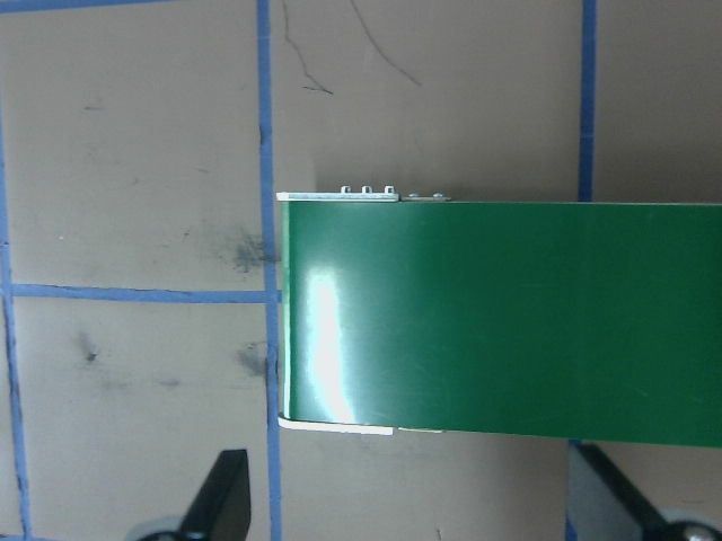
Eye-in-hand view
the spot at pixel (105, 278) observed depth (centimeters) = 45
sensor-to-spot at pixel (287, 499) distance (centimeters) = 44
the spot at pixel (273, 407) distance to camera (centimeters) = 44
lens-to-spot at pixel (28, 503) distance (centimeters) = 48
